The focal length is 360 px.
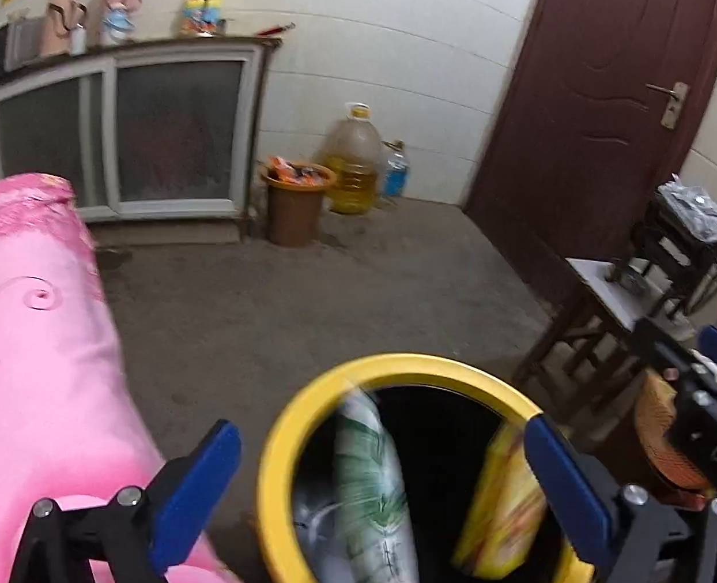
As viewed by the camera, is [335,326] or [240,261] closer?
[335,326]

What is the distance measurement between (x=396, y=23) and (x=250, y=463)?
1.76 metres

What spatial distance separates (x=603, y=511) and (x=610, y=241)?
131.9 cm

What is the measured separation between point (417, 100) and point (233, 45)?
1025mm

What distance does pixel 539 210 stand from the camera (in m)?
1.40

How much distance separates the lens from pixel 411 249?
1.48 meters

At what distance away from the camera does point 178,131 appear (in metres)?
0.95

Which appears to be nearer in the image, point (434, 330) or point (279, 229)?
point (434, 330)

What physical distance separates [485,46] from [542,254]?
43.74 inches

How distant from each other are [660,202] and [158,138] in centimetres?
140.0

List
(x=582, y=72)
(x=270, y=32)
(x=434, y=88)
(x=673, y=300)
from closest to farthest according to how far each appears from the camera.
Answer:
1. (x=673, y=300)
2. (x=270, y=32)
3. (x=582, y=72)
4. (x=434, y=88)

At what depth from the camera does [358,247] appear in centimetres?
140.6

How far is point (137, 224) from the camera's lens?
1099 mm

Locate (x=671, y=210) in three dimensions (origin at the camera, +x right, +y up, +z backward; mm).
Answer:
(664, 197, -524)

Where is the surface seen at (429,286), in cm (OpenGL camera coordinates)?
(26.4, 2.1, -130.1)

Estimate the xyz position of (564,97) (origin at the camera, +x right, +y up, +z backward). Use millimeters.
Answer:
(863, 868, -1174)

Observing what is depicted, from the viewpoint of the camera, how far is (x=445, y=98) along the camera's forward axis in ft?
5.20

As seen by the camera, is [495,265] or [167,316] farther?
[495,265]

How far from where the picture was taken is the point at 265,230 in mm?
1340

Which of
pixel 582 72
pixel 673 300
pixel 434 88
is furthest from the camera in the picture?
pixel 434 88

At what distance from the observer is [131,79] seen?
780 millimetres

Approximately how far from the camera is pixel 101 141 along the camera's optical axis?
0.87 meters

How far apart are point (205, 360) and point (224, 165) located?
640 millimetres
